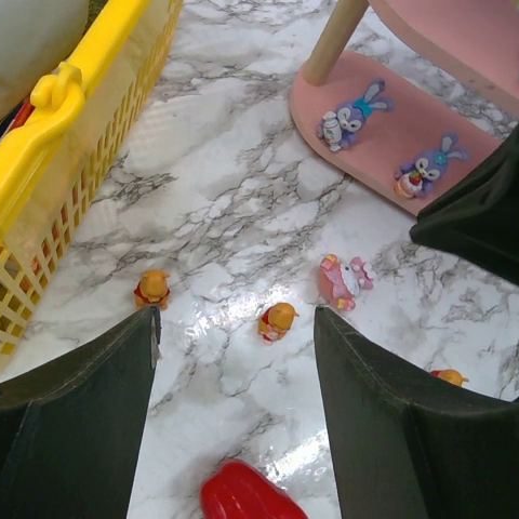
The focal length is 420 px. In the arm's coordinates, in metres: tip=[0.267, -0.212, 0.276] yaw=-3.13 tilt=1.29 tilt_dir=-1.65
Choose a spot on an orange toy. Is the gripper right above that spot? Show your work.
Orange toy: pixel (277, 320)
Going straight down, the gripper lands at: (167, 393)
Offset right in the picture ~ 0.091 m
Offset up in the picture ~ 0.063 m
Picture right, in the arm's axes = (cos(yaw), sin(yaw)) = (cos(-3.13), sin(-3.13)) = (-1.000, -0.012)
Picture up, in the arm's axes = (-sin(yaw), cos(yaw)) = (0.012, -1.000)
Move = offset right * picture right + offset up * picture up = 0.091 * (-1.000, -0.012) + 0.063 * (0.012, -1.000) = (-0.090, -0.064) m
Target = tip + move = (0.267, -0.212) + (-0.090, -0.064) = (0.177, -0.276) m
Length of the move = sqrt((-0.090)**2 + (-0.064)**2) = 0.110 m
Lined up (within 0.02 m)? 0.110 >= 0.02, so no
